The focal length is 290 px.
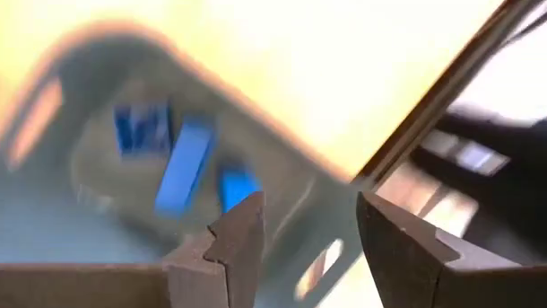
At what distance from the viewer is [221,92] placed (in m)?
0.219

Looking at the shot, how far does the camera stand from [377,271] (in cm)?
8.0

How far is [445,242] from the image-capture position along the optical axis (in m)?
0.067

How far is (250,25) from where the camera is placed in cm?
20.7

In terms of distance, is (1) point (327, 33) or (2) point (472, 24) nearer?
(1) point (327, 33)

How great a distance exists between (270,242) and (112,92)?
0.178m

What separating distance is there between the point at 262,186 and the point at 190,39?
0.427 feet

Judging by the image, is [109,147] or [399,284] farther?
[109,147]

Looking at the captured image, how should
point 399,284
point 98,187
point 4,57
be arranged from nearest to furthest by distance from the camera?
point 399,284 < point 4,57 < point 98,187

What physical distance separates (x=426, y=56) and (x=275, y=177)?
0.560ft

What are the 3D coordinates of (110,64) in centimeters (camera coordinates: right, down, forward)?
(-10.7, -5.9, 19.3)

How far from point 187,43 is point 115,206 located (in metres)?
0.137

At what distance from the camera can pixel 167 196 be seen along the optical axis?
0.204 meters

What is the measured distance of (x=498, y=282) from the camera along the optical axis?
0.134 feet

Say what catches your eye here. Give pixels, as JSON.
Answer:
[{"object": "grey-blue bin", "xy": [72, 206]}]

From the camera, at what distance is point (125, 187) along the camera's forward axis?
227 millimetres

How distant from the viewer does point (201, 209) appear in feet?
0.828

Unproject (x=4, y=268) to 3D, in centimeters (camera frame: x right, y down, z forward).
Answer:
(-3.3, 1.4, 3.6)
